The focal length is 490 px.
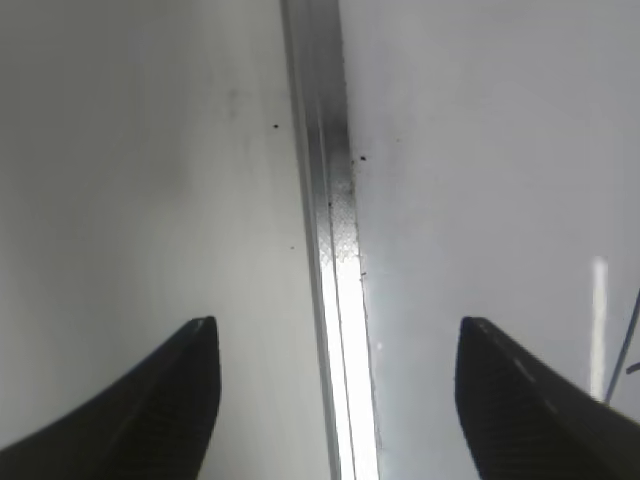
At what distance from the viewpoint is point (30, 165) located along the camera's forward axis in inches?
7.09

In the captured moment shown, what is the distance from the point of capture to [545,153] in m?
0.201

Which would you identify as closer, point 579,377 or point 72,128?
point 72,128

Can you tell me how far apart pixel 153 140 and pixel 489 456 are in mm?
150

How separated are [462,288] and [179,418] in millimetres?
143

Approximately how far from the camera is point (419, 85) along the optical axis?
190mm

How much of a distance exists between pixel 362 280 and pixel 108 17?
0.135 meters

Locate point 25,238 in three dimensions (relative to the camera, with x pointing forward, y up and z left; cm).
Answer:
(18.4, -0.6, 10.9)

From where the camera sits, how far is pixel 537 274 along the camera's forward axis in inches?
8.25

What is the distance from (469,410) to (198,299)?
0.119 metres

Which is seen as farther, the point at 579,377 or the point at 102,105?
the point at 579,377

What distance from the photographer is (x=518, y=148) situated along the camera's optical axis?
19.9 centimetres

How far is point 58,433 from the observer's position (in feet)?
0.235

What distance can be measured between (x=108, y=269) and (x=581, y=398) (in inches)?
6.48

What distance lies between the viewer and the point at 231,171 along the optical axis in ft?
0.621

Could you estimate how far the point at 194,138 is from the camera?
0.186 m

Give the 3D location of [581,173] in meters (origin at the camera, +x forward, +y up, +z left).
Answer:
(0.204, 0.021, -0.107)

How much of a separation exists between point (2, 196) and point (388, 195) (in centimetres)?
14.3

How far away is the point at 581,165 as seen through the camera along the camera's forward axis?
0.667 ft

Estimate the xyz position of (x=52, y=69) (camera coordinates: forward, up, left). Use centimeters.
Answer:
(17.6, 5.5, 9.5)
